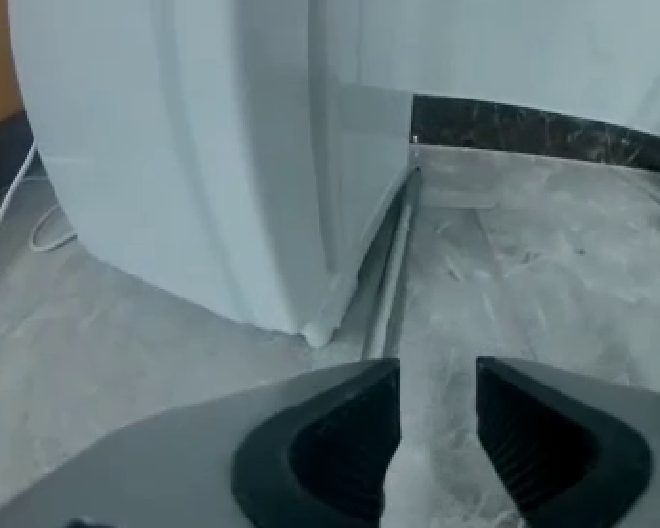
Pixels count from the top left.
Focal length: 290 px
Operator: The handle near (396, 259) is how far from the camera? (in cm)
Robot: 27.0 cm
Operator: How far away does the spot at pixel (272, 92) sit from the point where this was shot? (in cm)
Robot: 11.2 cm
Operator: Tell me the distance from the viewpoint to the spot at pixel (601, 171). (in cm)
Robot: 38.4 cm
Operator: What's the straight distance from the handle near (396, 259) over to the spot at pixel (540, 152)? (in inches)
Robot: 18.3 in
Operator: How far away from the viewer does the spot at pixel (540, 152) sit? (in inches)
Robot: 17.9 in
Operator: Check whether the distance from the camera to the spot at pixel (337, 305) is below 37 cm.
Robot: yep
